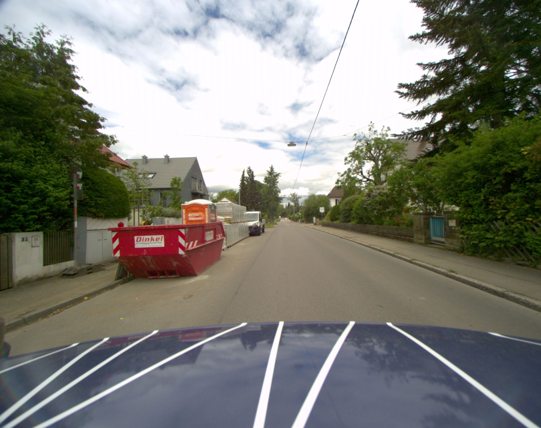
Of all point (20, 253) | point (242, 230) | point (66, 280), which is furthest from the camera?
point (242, 230)

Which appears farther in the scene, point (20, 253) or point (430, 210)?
point (430, 210)

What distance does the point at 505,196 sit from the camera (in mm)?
5459

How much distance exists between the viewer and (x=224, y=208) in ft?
39.8

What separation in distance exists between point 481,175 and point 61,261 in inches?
467

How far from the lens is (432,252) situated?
775cm

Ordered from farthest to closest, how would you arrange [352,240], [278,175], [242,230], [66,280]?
[278,175] → [242,230] → [352,240] → [66,280]

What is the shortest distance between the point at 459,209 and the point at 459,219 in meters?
0.34

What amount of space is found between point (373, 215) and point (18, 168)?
604 inches

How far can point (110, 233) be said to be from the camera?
25.3 ft

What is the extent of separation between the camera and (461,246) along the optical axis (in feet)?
21.5

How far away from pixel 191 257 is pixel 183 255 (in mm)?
388

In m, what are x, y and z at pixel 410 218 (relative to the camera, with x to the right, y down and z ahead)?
(6.79, 0.23, 9.70)

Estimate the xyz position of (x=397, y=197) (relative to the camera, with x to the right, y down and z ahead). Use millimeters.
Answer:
(7182, -926, 11345)

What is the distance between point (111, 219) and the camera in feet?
24.7

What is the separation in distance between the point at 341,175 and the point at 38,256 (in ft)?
75.6

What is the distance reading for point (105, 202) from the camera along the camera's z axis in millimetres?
7273

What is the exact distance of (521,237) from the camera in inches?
189

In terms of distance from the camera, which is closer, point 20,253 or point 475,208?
point 20,253

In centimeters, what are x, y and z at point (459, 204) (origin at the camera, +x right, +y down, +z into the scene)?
(608, -31, 637)

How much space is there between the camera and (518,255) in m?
4.93

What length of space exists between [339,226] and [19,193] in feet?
70.2
